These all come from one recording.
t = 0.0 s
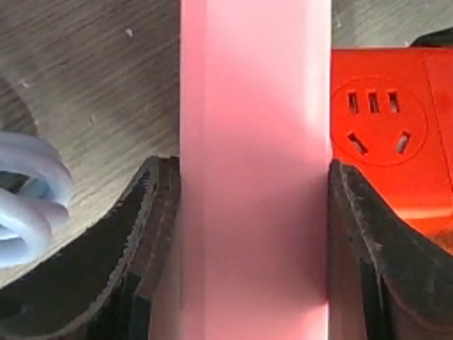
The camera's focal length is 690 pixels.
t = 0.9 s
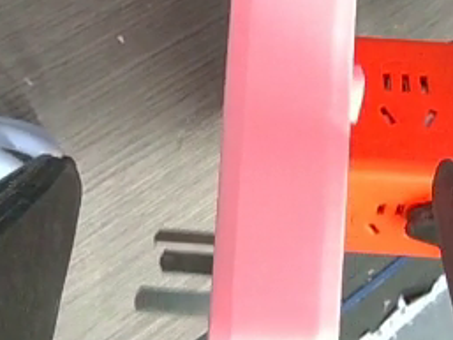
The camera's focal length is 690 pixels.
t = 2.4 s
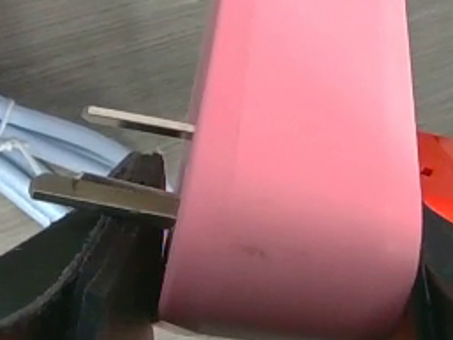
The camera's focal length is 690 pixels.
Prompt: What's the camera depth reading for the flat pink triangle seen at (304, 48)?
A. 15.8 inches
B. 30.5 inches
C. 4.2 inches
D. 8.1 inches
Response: C

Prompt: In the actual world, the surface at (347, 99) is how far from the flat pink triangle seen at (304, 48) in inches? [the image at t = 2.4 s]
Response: 0.4 inches

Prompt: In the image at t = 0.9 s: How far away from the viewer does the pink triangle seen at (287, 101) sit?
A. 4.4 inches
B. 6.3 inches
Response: B

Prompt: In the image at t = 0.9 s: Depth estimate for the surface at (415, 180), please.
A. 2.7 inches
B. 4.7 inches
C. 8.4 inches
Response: C

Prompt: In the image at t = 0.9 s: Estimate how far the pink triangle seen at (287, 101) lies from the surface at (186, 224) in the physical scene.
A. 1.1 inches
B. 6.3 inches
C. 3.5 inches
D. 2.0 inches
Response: B

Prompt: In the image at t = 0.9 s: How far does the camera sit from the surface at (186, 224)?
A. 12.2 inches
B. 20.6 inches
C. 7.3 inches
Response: A

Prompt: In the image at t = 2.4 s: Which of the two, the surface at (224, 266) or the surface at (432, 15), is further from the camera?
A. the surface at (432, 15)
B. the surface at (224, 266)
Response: A

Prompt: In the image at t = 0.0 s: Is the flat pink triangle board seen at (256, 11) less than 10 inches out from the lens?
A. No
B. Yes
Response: B

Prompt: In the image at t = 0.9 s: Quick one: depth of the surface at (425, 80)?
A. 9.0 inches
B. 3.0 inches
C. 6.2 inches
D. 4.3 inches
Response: A

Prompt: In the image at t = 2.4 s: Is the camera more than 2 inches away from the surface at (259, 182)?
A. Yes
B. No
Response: A

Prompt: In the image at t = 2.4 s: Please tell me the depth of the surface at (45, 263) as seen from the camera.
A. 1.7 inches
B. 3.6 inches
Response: B

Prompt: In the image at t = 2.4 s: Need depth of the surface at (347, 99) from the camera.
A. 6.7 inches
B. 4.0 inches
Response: B

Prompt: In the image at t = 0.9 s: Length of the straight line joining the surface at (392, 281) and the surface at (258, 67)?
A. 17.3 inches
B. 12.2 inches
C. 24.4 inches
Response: B

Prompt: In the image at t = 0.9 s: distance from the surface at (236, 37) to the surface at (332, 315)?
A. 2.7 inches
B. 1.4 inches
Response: A

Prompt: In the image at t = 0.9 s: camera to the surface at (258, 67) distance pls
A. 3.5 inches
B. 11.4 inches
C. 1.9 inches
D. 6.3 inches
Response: D

